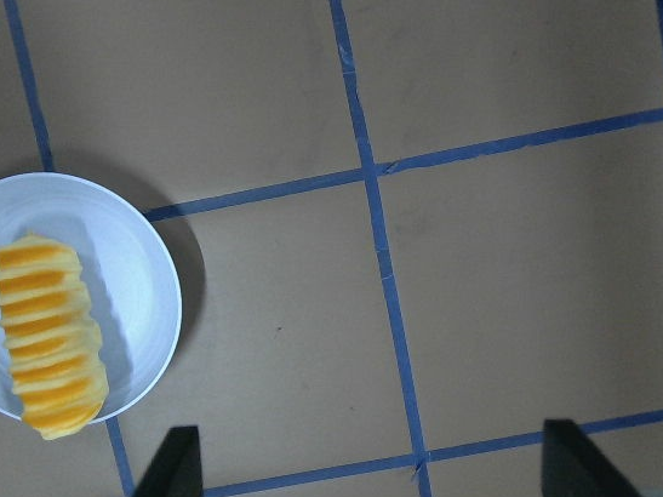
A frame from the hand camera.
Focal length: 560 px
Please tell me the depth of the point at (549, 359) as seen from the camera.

460 mm

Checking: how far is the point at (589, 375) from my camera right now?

461 mm

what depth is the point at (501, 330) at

456 mm

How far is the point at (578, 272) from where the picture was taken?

448 mm

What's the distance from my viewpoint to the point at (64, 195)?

431 mm

